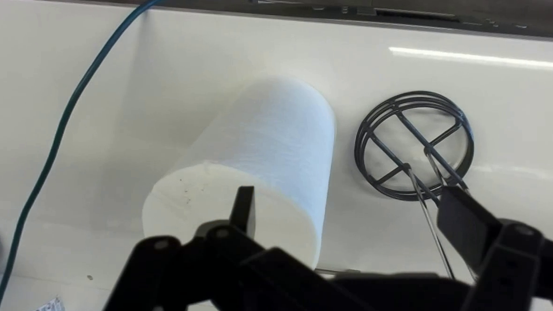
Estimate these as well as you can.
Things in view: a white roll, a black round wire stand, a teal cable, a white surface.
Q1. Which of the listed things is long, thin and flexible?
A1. Cable

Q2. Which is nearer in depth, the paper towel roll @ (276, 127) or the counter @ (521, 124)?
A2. paper towel roll

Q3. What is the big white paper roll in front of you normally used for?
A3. Wiping up spills

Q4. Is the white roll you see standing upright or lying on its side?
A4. Lying on its side

